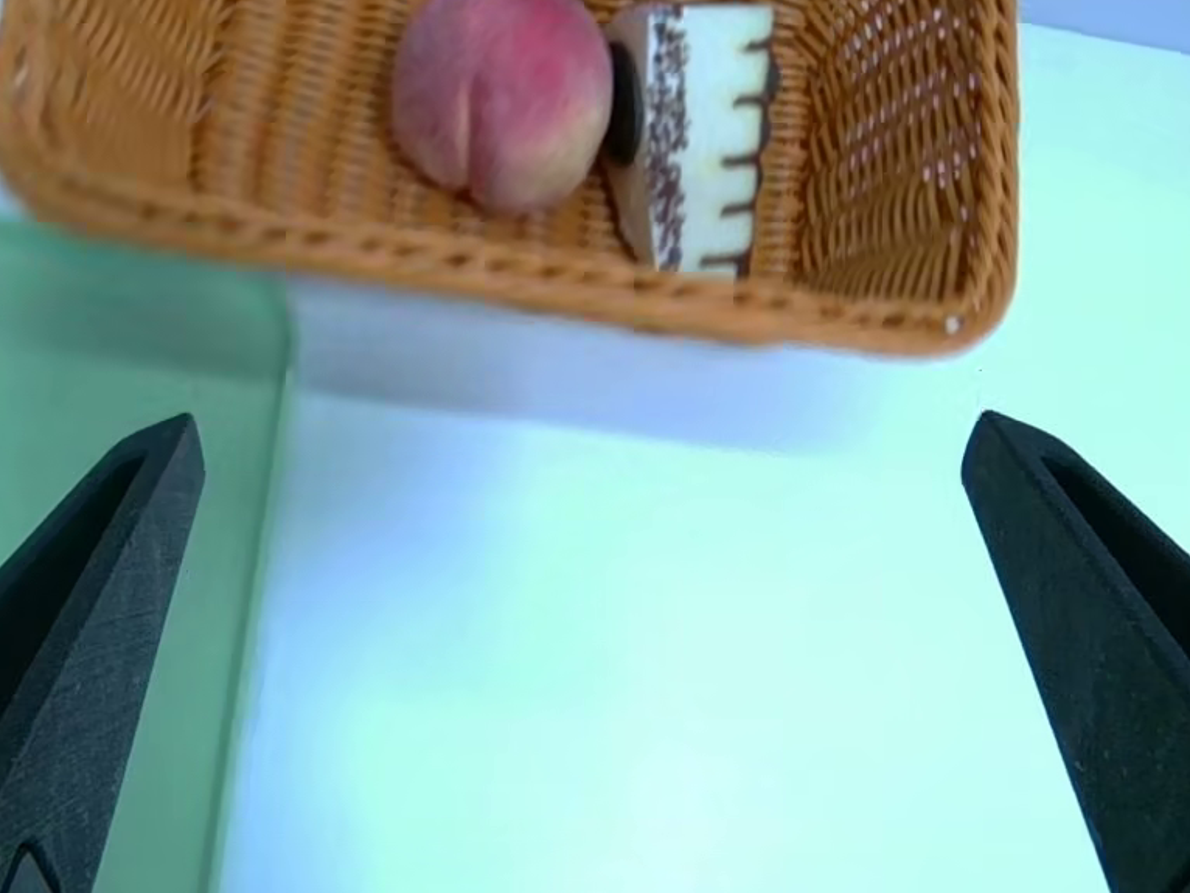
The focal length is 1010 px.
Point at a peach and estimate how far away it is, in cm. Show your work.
Position in the image: (502, 61)
Endpoints: (404, 32), (602, 137)
Span in pixels = sqrt((602 - 404)**2 + (137 - 32)**2) = 224 px
Real span ~ 7.1 cm
Distance from the camera = focal length * real span / span in pixels = 1010 * 7.1 / 224 = 32.0 cm
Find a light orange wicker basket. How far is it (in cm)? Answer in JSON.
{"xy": [198, 38], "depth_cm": 35.8}
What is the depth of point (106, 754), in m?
0.092
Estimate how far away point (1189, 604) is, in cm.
8.8
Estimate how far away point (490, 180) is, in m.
0.325
